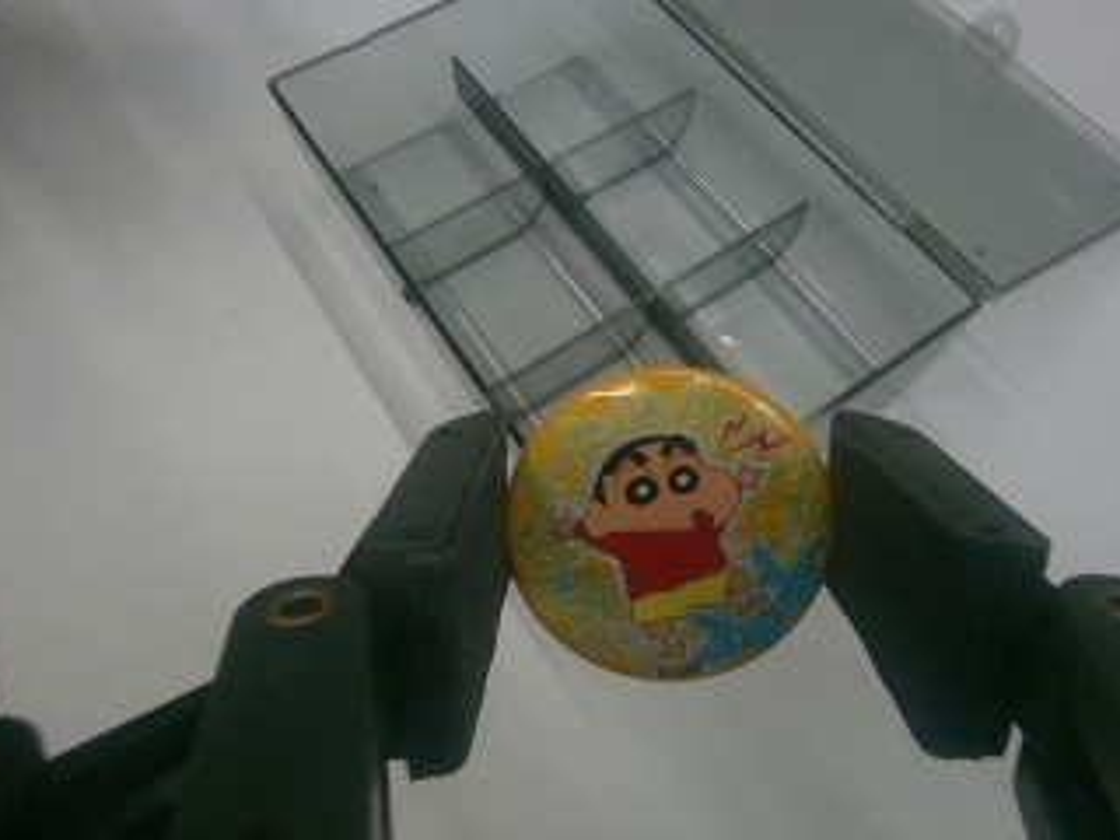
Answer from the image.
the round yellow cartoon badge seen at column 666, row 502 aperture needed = 1.4 in.
